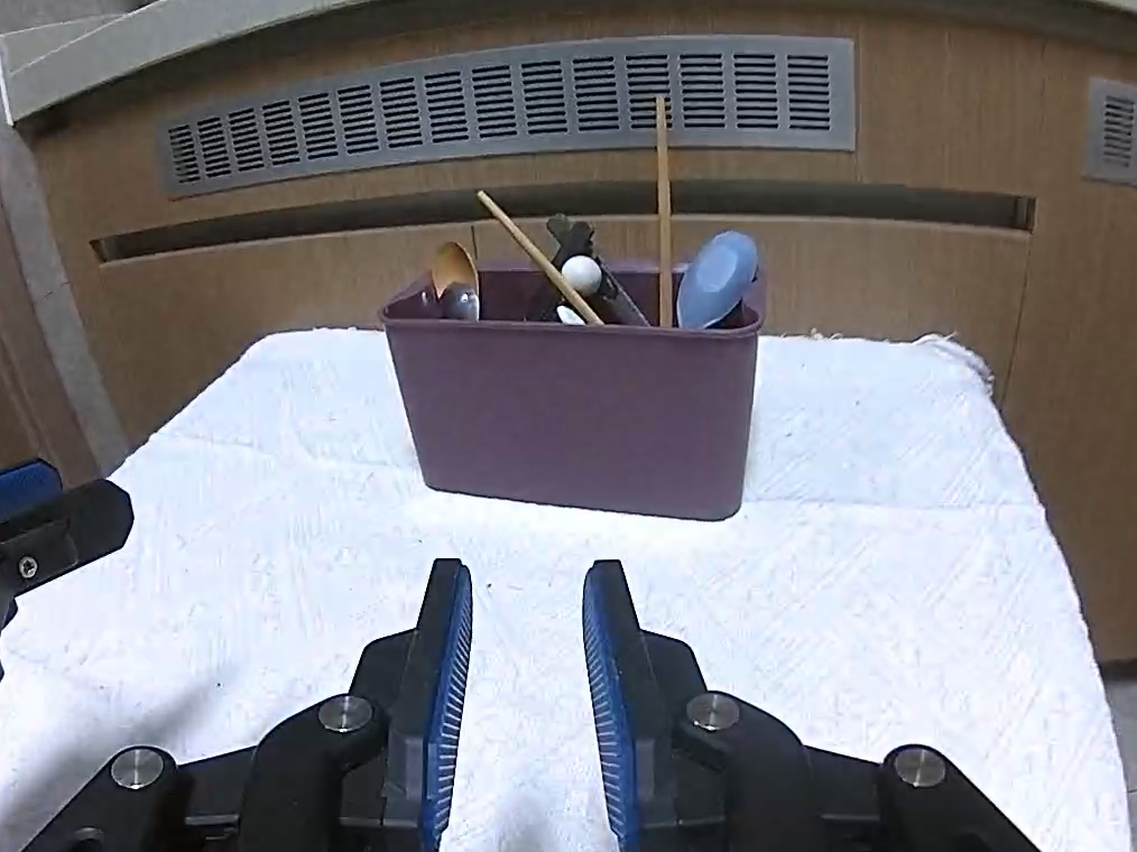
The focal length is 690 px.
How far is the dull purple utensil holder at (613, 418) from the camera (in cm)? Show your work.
Physical size ≈ 17.8 cm
Opposite edges: (397, 380), (751, 401)
Size in pixels = √((751 − 397)² + (401 − 380)²) = 355 px
Distance from the camera = focal length × physical size ÷ size in pixels = 690 × 17.8 ÷ 355 = 34.6 cm
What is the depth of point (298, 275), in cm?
59.3
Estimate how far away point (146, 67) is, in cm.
51.7
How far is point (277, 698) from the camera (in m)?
0.267
